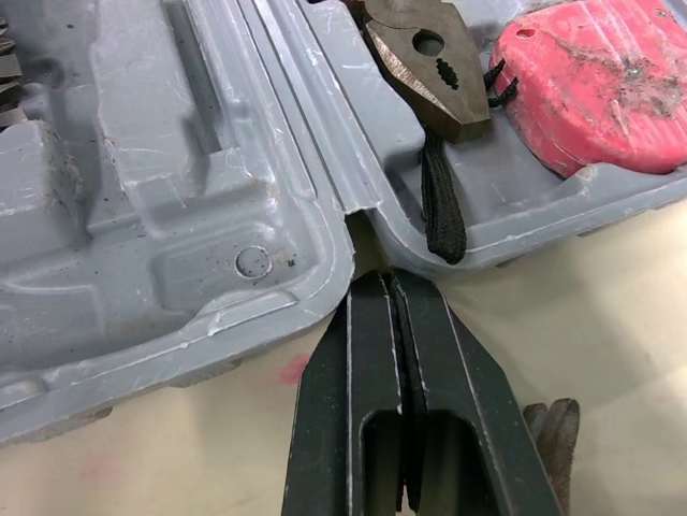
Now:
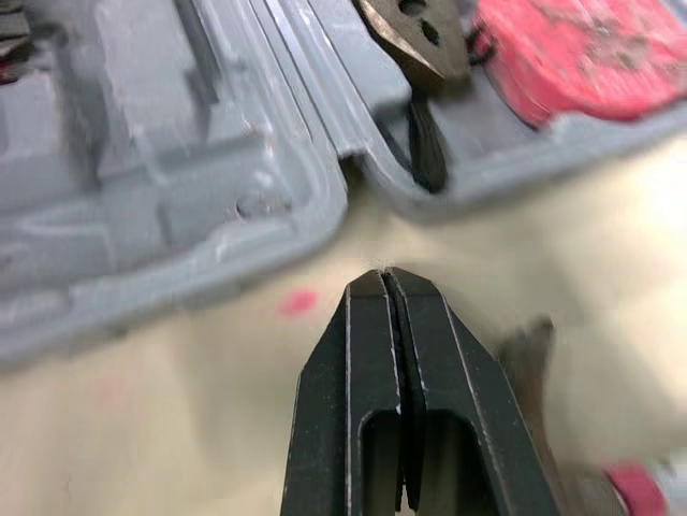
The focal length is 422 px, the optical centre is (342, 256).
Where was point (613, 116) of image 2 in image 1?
[646, 168]
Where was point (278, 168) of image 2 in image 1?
[281, 221]
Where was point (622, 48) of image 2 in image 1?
[654, 93]
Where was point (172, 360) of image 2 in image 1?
[161, 436]
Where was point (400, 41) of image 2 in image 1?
[415, 83]
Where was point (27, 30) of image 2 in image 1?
[18, 72]
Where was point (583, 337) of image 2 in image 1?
[611, 412]
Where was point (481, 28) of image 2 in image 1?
[502, 67]
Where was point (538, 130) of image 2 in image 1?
[564, 180]
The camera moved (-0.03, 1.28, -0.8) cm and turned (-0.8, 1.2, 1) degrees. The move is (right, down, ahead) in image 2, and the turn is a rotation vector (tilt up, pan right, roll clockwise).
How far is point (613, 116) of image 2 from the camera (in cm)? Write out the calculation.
In image 1: (646, 168)
Lens distortion: too large to triangulate
Depth by eye ~ 10.9 cm
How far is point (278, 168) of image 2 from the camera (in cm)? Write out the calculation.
In image 1: (281, 221)
Lens distortion: small
With the camera's turn undone = (281, 221) rotated by (0.8, -1.2, -1) degrees = (271, 216)
Parallax in y = 216 - 168 = 48 px
Pixels from centre = 216 - 256 = -40 px
Depth = (focal length * move down - pixels from centre * move ahead) / parallax = (422 * 1.28 - (-40) * (-0.8)) / 48 = (540.16 - 32) / 48 = 508.16 / 48 = 10.6 cm
